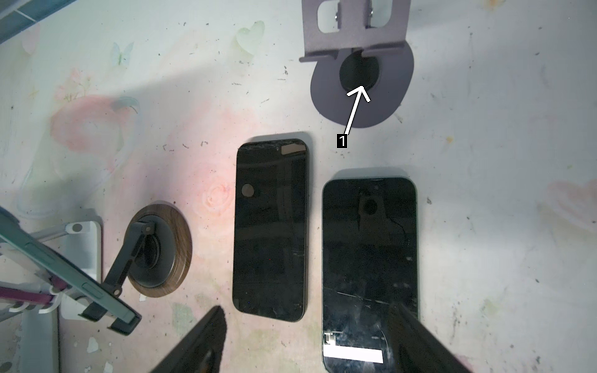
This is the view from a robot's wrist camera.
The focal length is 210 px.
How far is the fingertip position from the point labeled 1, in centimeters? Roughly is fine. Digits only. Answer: 17
